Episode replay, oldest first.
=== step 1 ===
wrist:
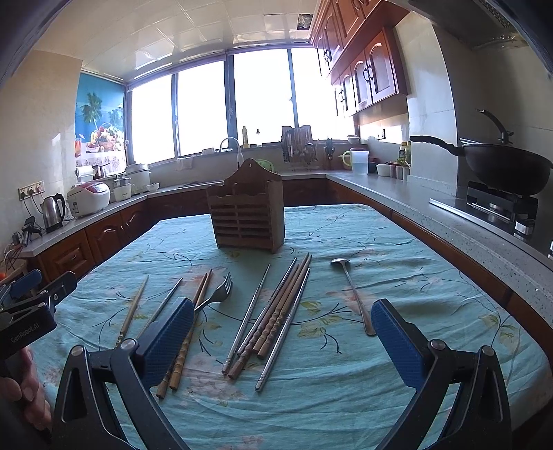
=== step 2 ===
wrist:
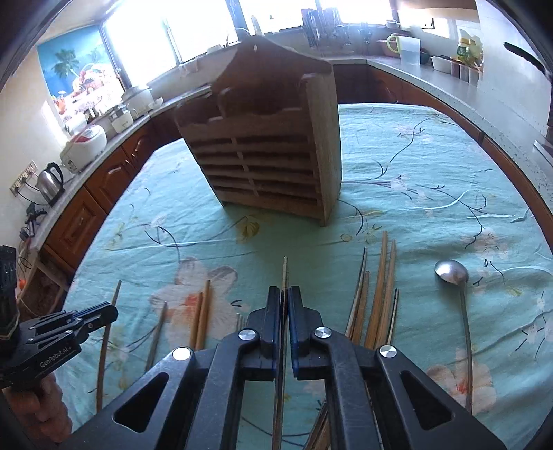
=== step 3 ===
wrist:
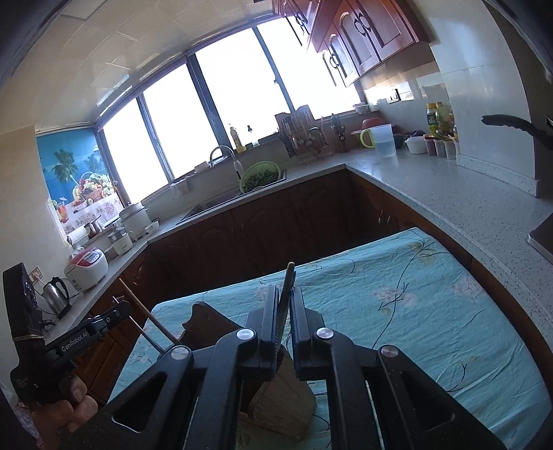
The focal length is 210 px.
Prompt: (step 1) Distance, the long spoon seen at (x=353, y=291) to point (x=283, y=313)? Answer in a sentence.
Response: The distance is about 99 mm.

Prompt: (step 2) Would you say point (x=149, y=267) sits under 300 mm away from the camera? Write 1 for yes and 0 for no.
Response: 1

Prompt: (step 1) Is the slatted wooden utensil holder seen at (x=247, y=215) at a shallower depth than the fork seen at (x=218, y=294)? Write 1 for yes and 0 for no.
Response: 0

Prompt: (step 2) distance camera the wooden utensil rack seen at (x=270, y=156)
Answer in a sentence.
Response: It's 163 mm away.

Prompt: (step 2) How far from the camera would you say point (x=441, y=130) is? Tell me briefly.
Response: Roughly 269 mm.

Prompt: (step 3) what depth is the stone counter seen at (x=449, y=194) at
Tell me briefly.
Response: About 388 mm from the camera.

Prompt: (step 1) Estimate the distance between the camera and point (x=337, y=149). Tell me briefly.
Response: Depth: 1756 mm.

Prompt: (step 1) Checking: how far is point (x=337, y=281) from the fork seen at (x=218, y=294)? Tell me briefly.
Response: approx 166 mm

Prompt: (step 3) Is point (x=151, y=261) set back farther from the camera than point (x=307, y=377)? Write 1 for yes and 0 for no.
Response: 1

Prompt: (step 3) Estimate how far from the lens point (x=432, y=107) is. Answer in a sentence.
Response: It's roughly 665 mm from the lens.

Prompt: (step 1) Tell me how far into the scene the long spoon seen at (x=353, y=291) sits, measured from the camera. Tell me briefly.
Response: 266 mm.

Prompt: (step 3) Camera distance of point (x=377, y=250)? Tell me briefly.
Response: Estimated at 414 mm.

